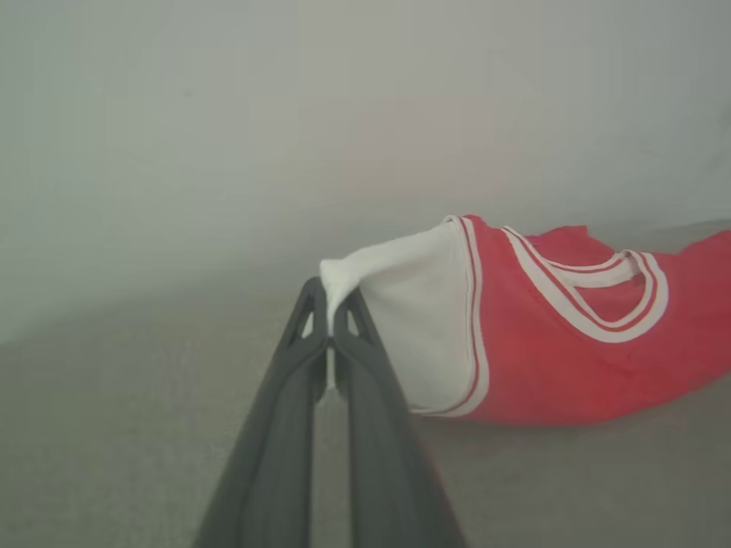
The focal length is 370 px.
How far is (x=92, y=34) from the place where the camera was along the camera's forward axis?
12.68 inches

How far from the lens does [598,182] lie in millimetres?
568

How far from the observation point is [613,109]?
0.496 m

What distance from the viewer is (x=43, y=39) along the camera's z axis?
1.032ft

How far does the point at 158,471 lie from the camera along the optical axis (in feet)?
0.715

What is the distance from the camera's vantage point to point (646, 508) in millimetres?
222

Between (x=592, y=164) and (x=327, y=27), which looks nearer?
(x=327, y=27)

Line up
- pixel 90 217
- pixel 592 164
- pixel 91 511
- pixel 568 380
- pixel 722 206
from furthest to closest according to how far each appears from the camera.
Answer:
pixel 722 206, pixel 592 164, pixel 90 217, pixel 568 380, pixel 91 511

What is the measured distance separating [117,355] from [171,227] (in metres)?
0.224

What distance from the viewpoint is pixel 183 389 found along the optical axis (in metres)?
0.264

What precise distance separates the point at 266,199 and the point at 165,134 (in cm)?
13.6

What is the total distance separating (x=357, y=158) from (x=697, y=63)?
0.466 metres

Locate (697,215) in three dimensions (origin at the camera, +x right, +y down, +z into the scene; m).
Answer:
(0.582, -0.104, 0.659)

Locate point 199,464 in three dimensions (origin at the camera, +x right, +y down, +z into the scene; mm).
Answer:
(-102, 117, 223)

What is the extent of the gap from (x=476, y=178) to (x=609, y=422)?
34.5cm

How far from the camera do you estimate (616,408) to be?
0.876ft

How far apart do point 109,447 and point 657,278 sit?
43.3 cm

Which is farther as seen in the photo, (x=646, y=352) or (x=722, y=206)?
(x=722, y=206)

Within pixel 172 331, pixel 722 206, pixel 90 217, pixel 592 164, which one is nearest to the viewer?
pixel 172 331

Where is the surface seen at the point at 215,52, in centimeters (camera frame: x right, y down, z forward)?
(-15.2, -22.5, 35.7)

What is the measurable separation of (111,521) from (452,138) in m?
0.485

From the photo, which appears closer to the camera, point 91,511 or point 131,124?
point 91,511

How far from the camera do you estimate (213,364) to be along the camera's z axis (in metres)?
0.284
